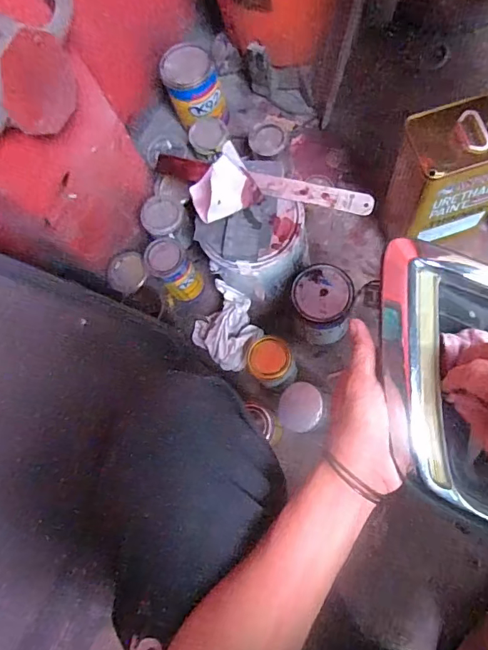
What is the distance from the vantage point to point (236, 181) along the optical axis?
0.630m

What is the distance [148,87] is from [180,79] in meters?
0.119

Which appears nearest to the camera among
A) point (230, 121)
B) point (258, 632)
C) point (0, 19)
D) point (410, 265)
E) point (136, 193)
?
point (258, 632)

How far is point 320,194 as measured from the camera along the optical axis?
672 millimetres

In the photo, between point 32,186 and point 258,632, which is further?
point 32,186

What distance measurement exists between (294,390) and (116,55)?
70.9 cm

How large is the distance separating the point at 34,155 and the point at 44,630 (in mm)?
719

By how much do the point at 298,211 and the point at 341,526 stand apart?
1.567 ft

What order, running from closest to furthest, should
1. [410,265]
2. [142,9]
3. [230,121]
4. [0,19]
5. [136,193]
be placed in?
[410,265] → [0,19] → [136,193] → [142,9] → [230,121]

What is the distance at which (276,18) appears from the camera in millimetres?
872

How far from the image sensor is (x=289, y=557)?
1.076ft

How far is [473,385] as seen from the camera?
302mm

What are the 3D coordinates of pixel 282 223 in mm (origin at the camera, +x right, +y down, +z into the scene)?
(61, -151, 679)

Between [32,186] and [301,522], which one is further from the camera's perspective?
[32,186]

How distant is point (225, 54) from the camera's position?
3.361 ft

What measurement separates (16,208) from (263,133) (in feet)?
1.485

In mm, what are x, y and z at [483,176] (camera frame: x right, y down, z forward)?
(352, -216, 635)

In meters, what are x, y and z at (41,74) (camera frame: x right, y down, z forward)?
(-0.225, -0.281, 0.560)

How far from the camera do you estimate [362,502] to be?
1.127ft

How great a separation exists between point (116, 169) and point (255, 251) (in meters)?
0.295

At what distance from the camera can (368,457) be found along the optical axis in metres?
0.344

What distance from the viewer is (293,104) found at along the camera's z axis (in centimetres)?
101.6

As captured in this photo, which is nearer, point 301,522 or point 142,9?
point 301,522
